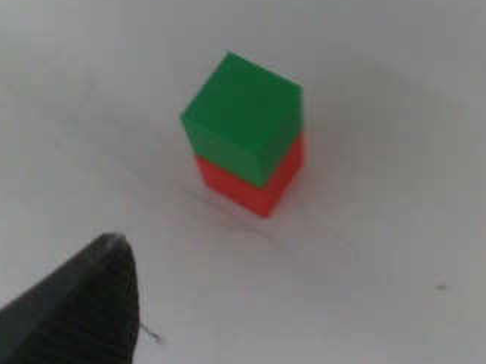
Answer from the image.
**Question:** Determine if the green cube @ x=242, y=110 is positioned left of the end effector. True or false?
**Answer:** True

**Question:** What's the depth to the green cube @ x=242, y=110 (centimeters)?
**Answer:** 36.1

